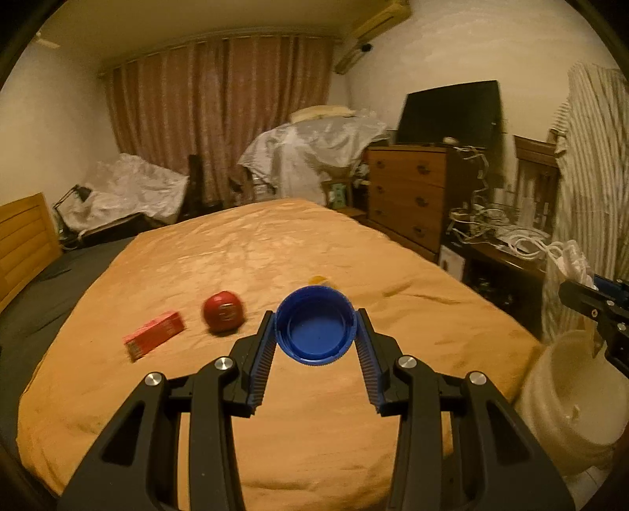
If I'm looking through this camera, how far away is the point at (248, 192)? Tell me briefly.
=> About 7.7 ft.
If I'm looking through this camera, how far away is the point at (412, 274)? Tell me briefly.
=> About 1.8 ft.
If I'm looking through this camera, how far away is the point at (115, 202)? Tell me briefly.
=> About 4.8 ft.
